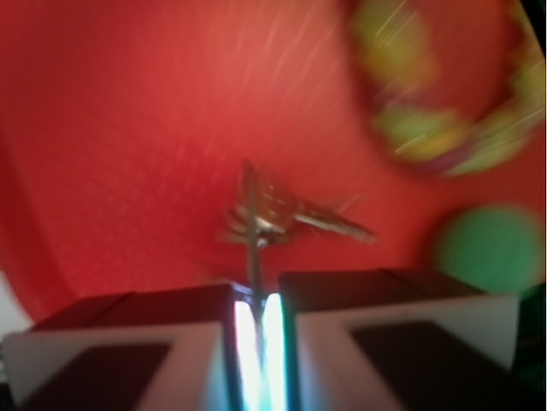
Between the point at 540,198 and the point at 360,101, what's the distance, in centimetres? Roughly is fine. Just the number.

9

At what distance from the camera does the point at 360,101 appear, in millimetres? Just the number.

100

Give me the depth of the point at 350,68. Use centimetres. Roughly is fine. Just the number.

10

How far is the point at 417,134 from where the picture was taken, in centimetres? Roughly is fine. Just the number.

10

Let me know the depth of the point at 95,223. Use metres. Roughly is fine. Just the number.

0.11

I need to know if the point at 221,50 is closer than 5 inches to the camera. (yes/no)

Yes.

